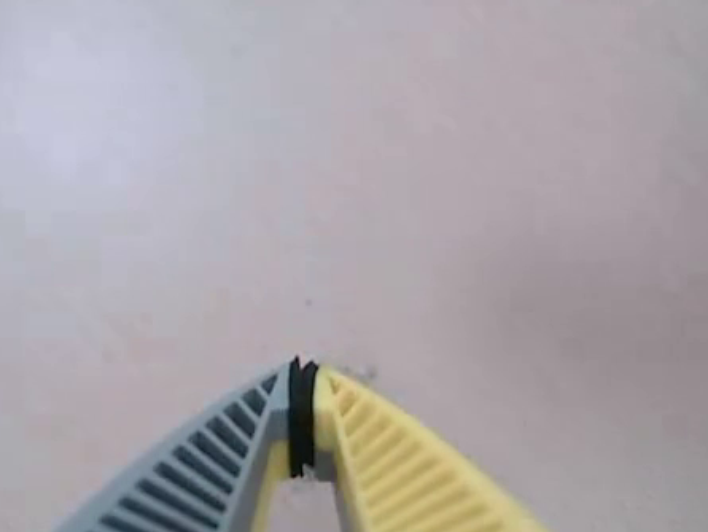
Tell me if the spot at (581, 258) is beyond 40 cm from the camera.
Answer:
No
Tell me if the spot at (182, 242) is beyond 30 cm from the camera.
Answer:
No
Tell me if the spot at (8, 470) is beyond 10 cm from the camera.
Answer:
Yes
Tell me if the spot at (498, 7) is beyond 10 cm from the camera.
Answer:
Yes
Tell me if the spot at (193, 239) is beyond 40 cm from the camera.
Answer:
No
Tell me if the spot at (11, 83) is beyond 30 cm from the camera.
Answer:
No
